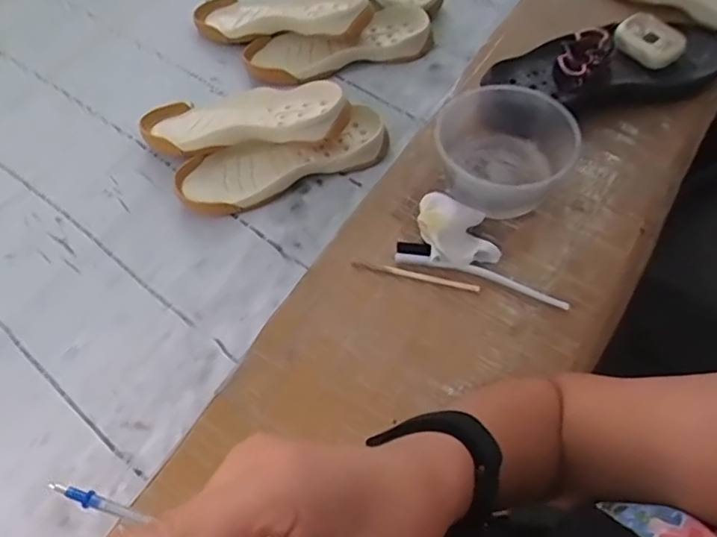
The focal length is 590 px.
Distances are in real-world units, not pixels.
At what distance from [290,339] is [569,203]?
0.319 m

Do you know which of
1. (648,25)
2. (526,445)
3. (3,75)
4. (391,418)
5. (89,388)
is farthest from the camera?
(3,75)

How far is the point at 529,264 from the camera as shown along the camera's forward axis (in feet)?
1.894

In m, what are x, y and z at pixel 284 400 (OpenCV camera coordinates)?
(-0.064, 0.114, 0.508)

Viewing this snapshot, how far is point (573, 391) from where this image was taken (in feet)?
1.139

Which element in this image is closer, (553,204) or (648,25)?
(553,204)

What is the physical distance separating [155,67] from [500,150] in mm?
495

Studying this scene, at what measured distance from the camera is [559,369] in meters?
0.520

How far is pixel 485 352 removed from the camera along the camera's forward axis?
0.531 m

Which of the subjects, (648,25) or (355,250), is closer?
(355,250)

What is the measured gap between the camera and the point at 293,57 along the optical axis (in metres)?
0.798

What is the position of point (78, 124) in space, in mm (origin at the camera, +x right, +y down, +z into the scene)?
(-360, -185, 753)

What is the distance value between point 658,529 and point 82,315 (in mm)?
541

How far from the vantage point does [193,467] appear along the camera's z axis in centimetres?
47.8

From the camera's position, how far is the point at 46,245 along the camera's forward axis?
2.121 ft

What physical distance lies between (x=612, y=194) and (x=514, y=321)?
0.656ft

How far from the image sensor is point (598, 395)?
334 millimetres

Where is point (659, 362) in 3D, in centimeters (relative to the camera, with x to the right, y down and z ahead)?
(62.0, 19.3, 120.8)

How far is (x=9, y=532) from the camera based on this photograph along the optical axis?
1.619ft

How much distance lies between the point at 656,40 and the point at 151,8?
2.286 ft

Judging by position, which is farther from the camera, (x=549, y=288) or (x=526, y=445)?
(x=549, y=288)

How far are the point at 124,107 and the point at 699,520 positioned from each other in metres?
0.753

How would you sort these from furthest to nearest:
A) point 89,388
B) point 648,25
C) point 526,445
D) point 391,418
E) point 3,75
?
point 3,75, point 648,25, point 89,388, point 391,418, point 526,445
